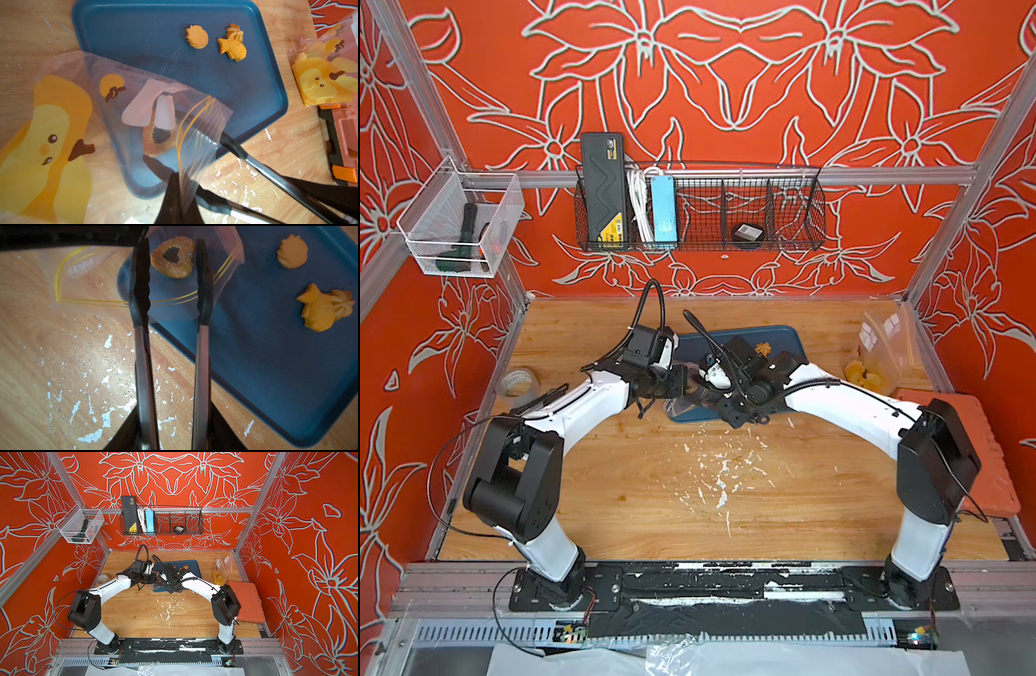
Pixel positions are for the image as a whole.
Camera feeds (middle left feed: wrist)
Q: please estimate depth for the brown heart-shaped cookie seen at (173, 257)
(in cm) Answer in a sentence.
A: I'd say 17.0cm.
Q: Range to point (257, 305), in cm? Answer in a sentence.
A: The depth is 18.8cm.
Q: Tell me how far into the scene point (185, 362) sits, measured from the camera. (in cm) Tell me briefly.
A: Looks like 19.3cm.
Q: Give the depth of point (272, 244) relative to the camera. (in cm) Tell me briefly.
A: 18.4cm or so.
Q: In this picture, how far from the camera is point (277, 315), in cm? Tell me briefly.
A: About 19.0cm.
